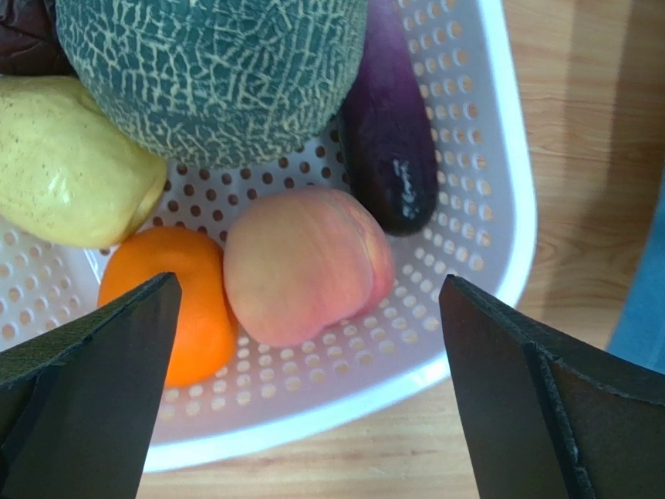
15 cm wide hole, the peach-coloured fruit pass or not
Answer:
Yes.
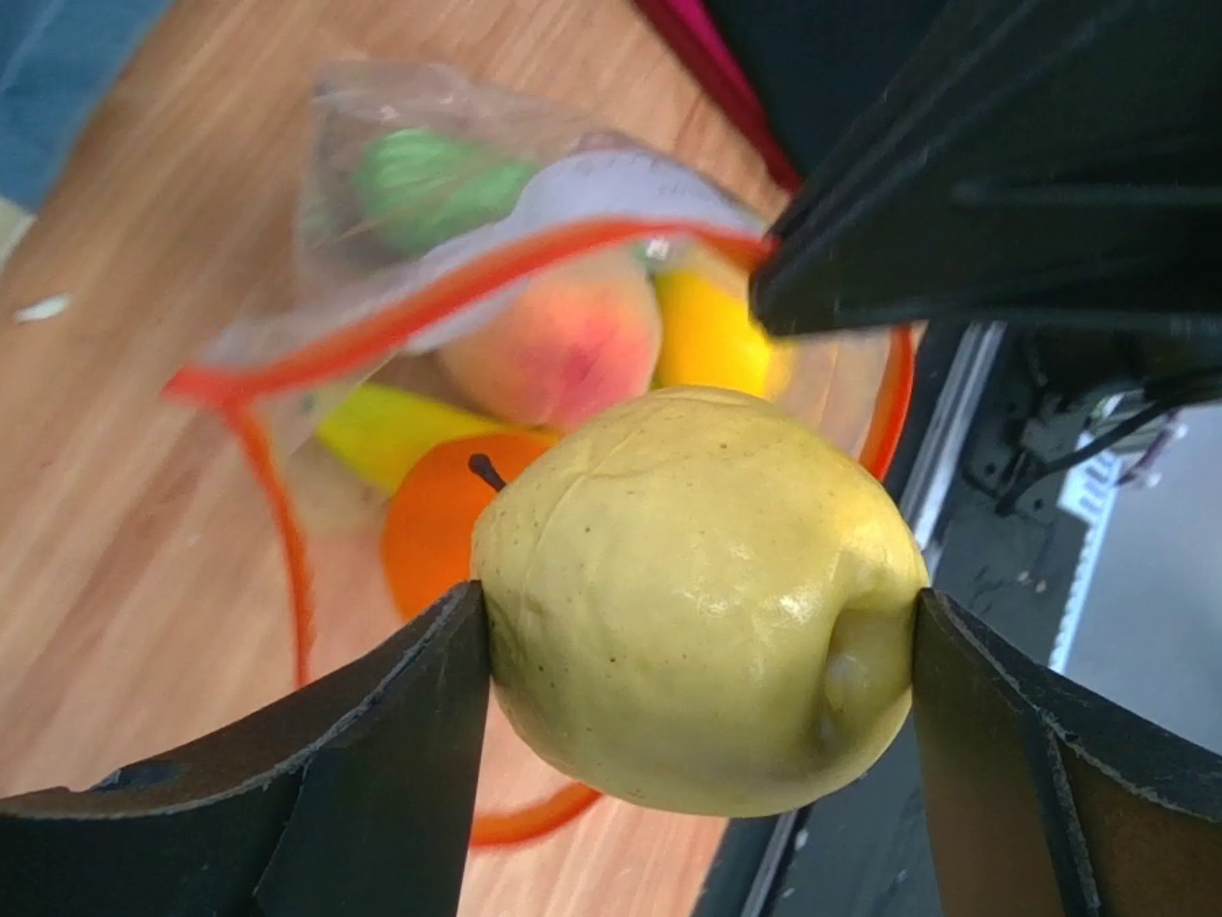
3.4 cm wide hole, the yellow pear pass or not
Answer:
No.
